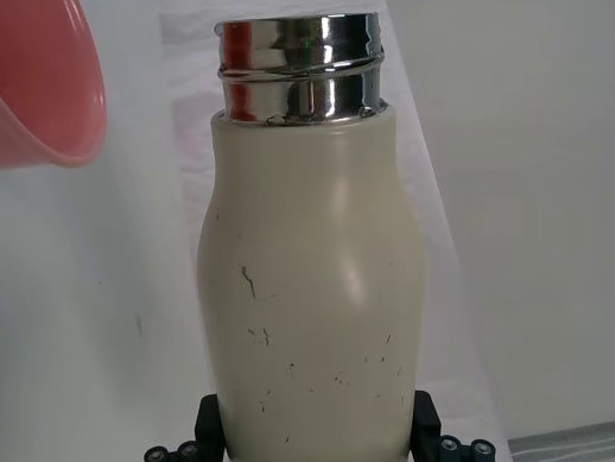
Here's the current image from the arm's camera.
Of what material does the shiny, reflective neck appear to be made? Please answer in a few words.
Polished metal
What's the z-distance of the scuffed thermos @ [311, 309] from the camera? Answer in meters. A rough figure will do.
0.12 m.
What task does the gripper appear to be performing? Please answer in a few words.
Grasping a cream-coloured bottle
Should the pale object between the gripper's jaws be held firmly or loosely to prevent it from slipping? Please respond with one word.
Firmly
